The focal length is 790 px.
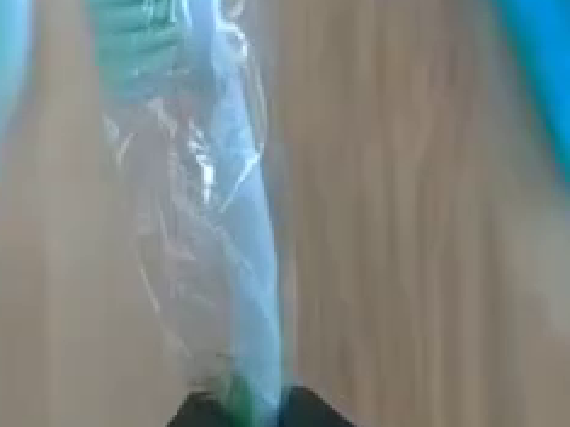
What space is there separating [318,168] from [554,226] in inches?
2.01

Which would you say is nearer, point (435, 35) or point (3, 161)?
point (3, 161)

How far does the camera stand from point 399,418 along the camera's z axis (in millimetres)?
155

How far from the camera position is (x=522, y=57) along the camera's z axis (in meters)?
0.169

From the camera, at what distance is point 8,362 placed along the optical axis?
0.137 meters

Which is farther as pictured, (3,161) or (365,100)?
(365,100)

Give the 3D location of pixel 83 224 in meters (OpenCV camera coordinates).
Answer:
(-0.038, 0.002, 0.144)

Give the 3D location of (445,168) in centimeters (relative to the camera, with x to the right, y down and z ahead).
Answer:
(3.1, -0.9, 16.4)

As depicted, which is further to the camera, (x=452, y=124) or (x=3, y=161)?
(x=452, y=124)

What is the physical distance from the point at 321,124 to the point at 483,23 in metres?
0.041

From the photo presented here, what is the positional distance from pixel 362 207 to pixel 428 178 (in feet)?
0.049

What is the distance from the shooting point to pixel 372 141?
0.161 meters

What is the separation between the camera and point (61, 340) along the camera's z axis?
14.0 centimetres

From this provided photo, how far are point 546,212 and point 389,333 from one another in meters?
0.042

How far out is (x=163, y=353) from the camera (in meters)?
0.144

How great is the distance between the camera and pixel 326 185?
6.19 inches

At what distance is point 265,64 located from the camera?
15.6 cm

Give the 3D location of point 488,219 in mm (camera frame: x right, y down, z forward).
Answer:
(40, 2, 165)

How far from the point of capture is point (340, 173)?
158 mm

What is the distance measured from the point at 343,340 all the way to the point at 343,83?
5.1 cm

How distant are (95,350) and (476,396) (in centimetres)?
7.6
